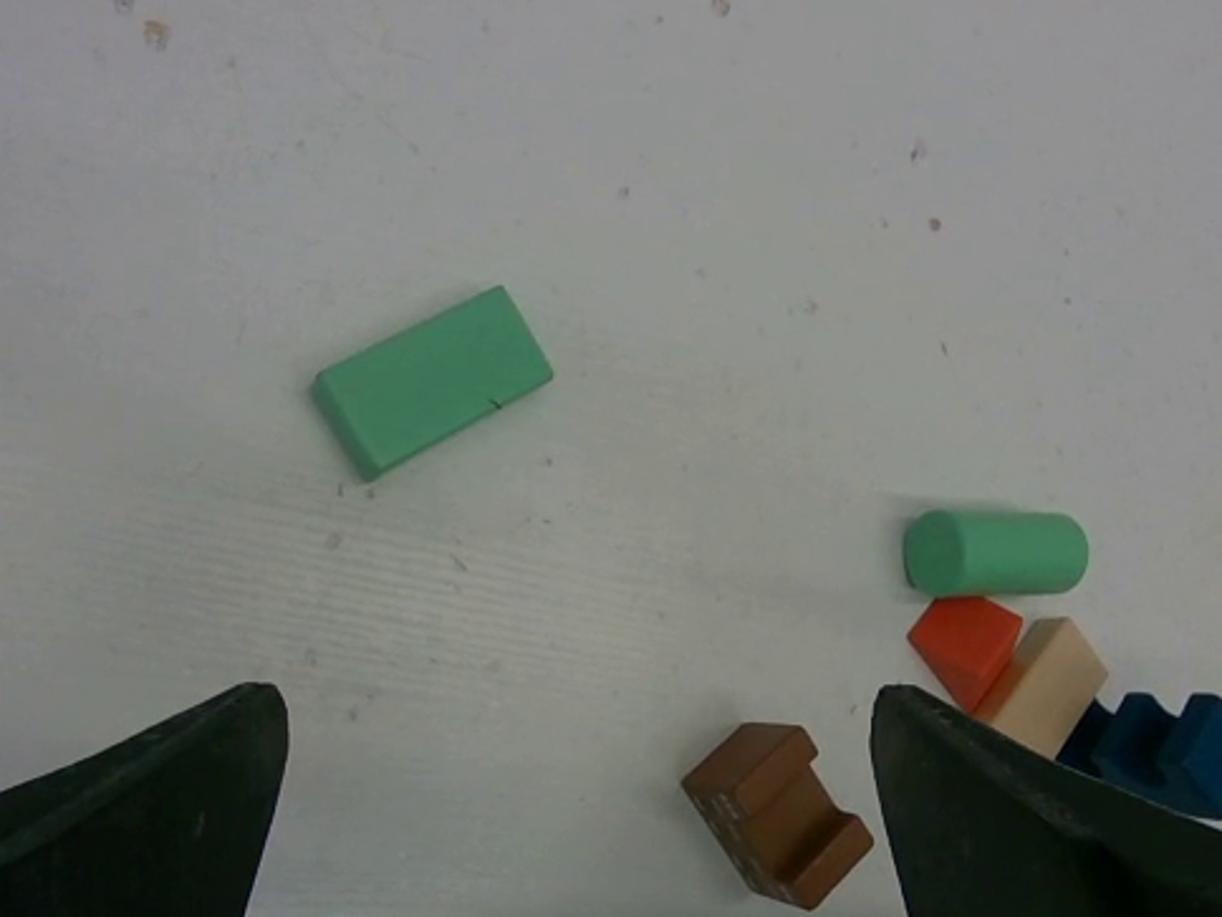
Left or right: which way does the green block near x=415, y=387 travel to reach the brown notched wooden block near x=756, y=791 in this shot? right
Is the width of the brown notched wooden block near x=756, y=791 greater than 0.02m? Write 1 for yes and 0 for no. 1
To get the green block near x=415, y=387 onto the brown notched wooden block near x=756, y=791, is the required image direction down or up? down
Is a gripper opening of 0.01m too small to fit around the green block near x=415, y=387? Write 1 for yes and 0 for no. 1
